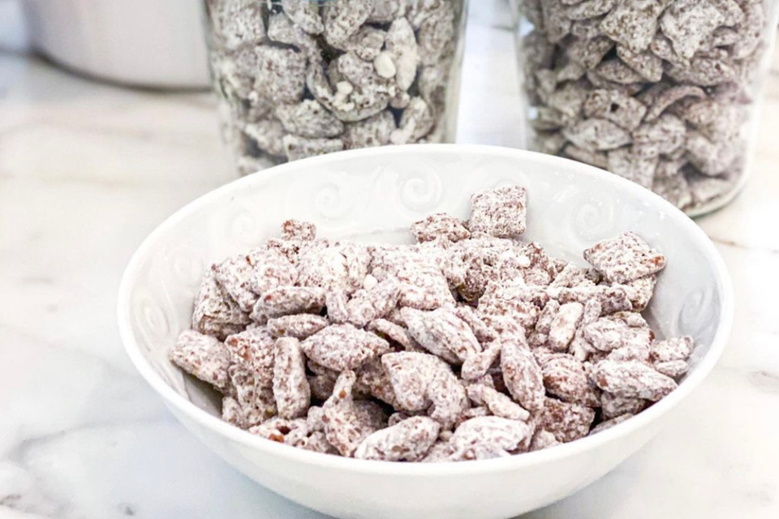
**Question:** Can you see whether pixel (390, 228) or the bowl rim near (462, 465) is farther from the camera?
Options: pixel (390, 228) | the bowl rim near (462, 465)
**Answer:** pixel (390, 228)

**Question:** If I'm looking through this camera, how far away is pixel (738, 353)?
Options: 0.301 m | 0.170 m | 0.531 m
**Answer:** 0.531 m

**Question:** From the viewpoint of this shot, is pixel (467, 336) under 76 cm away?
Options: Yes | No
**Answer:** Yes

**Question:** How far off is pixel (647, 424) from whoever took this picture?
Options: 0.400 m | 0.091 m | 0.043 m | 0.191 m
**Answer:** 0.400 m

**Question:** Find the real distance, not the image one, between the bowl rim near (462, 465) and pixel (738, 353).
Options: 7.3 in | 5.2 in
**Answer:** 7.3 in

